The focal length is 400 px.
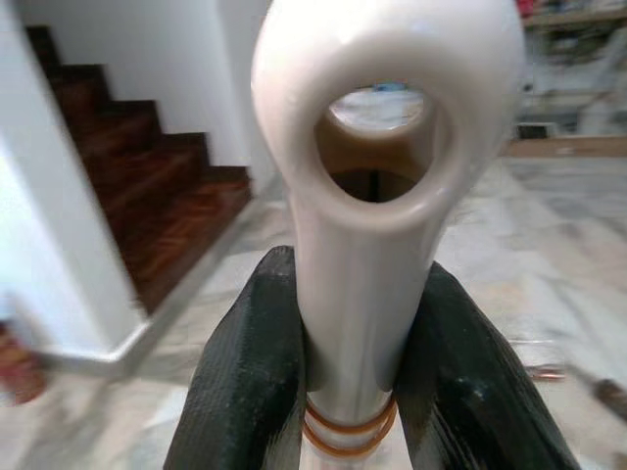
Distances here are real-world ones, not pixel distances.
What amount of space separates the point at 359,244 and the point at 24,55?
1.083 m

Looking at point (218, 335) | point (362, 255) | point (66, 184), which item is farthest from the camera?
point (66, 184)

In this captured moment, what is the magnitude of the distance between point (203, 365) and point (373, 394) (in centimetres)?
3.4

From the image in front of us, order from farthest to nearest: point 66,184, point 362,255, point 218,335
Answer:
point 66,184, point 218,335, point 362,255

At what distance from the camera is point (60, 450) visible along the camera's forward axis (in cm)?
91.7

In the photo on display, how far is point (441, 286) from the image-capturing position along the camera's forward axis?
0.074 metres

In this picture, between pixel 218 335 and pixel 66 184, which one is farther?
pixel 66 184

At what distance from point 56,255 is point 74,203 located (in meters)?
0.124

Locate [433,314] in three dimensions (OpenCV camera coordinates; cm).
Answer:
(2.0, 1.4, 6.7)

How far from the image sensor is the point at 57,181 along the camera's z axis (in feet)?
2.904

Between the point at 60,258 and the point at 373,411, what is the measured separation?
1.006 m

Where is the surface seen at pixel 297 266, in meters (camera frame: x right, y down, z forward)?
(-0.003, 0.006, 0.065)

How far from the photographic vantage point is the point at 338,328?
6.4 centimetres

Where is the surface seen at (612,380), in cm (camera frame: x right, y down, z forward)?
(70.4, 35.3, 94.9)

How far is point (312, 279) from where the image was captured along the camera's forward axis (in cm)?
6.1

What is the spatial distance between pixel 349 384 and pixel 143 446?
1031 millimetres

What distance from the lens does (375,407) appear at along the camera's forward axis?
0.085 m

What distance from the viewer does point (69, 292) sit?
3.100 ft

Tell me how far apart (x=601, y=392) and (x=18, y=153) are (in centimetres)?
136.9

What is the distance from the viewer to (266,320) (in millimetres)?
65

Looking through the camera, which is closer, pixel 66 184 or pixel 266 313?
pixel 266 313

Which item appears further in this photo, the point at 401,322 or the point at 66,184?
the point at 66,184

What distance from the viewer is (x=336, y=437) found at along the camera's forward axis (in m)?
0.090
